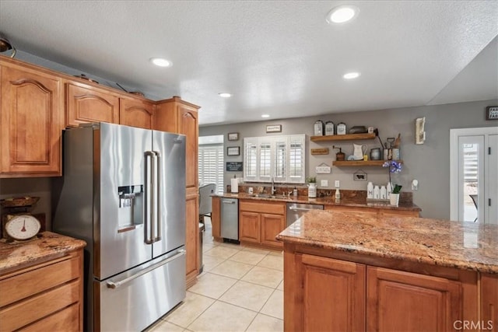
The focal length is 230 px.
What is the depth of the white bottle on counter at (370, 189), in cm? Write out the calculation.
Edges: (370, 181), (370, 198)
Real size ≈ 28.5 cm
Size in pixels = 198 - 181 = 17 px
Depth = focal length · real size / size in pixels = 230 · 28.5 / 17 = 385.6 cm
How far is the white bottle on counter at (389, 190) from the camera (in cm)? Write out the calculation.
Edges: (389, 182), (389, 199)
Real size ≈ 27.1 cm
Size in pixels = 199 - 182 = 17 px
Depth = focal length · real size / size in pixels = 230 · 27.1 / 17 = 366.6 cm
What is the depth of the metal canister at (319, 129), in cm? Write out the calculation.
Edges: (318, 120), (318, 136)
Real size ≈ 28.1 cm
Size in pixels = 136 - 120 = 16 px
Depth = focal length · real size / size in pixels = 230 · 28.1 / 16 = 403.9 cm
